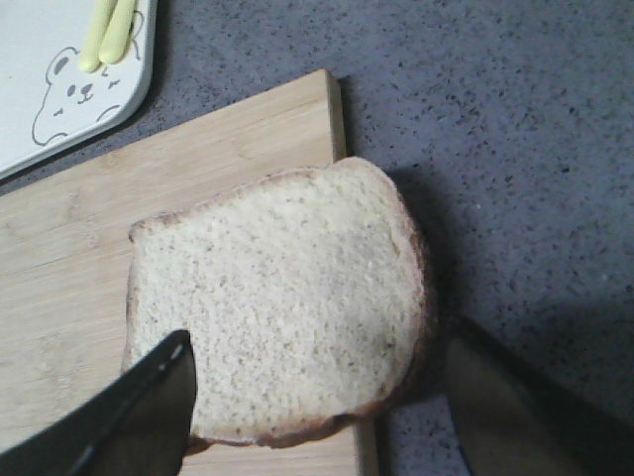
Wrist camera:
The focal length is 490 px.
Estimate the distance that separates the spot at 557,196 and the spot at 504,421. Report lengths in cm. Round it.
13 cm

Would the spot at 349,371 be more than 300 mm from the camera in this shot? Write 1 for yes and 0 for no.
0

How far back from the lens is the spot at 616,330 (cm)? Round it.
16 cm

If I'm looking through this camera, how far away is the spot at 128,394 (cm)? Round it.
8 cm

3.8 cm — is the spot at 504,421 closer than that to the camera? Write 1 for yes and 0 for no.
0

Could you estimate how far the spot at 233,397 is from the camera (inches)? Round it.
7 in

